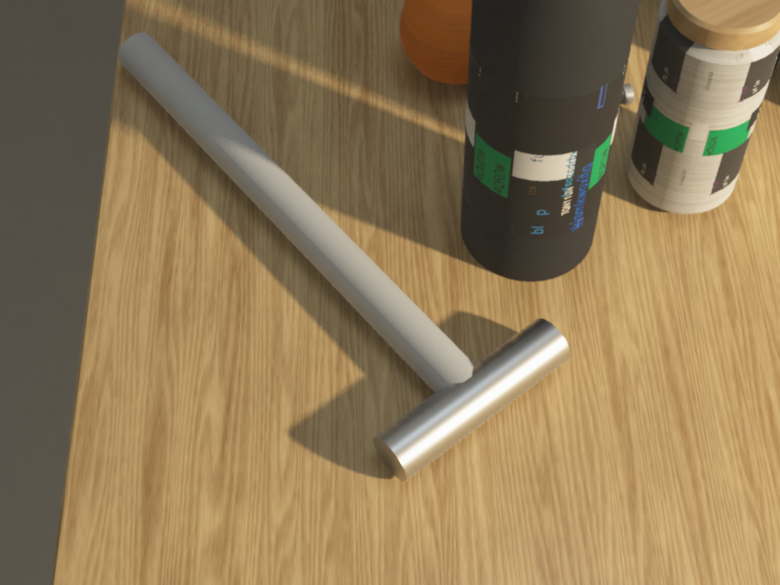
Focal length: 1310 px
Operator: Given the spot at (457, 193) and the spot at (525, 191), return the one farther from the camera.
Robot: The spot at (457, 193).
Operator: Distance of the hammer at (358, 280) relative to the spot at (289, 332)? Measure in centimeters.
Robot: 4.8 cm.
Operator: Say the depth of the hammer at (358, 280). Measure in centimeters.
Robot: 69.8 cm.
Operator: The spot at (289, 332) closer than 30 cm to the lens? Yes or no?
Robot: No.
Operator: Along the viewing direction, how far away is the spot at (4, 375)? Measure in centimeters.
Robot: 167.2 cm.
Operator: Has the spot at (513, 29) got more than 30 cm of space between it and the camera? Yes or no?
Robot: Yes.
